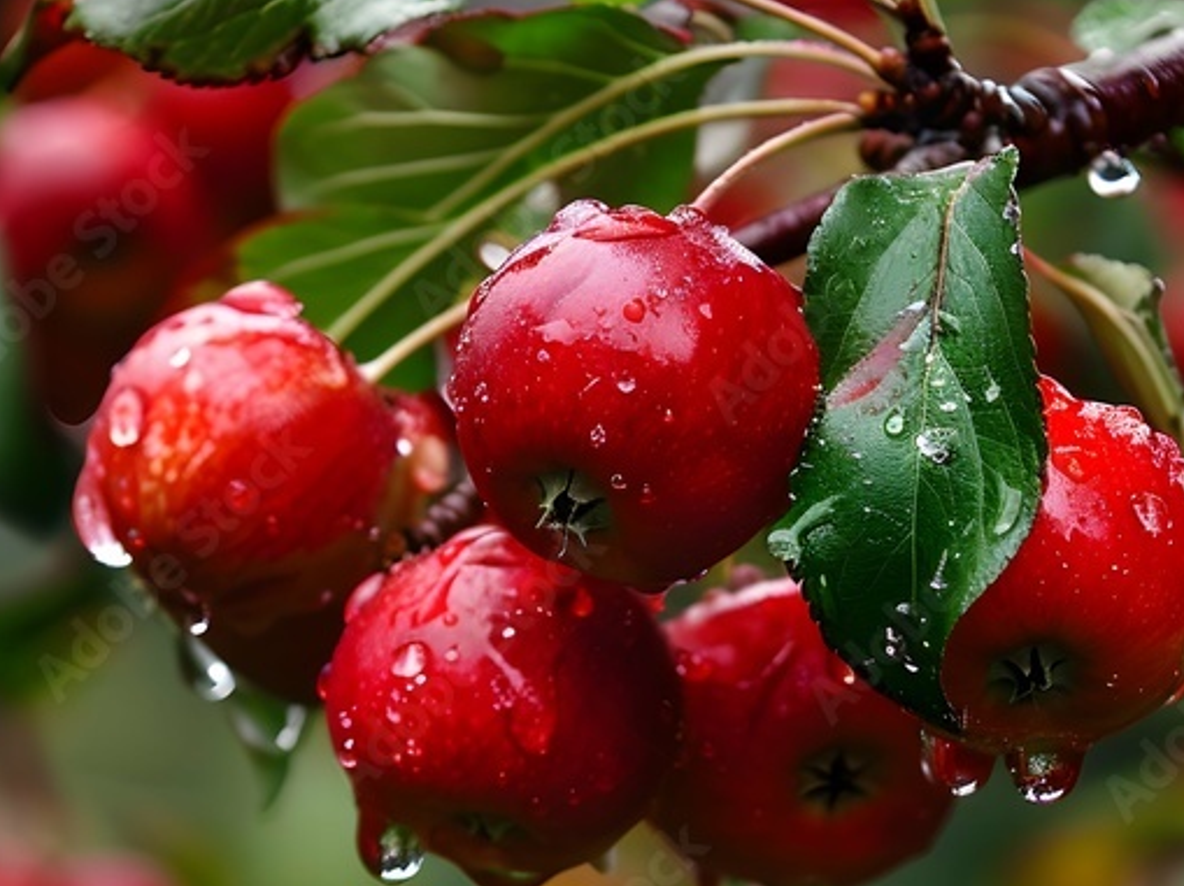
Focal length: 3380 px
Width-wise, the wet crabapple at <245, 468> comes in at 2.4cm.
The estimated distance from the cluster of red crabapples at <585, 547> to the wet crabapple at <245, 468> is 3.0cm.
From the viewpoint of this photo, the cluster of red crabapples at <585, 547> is 21.7cm away.
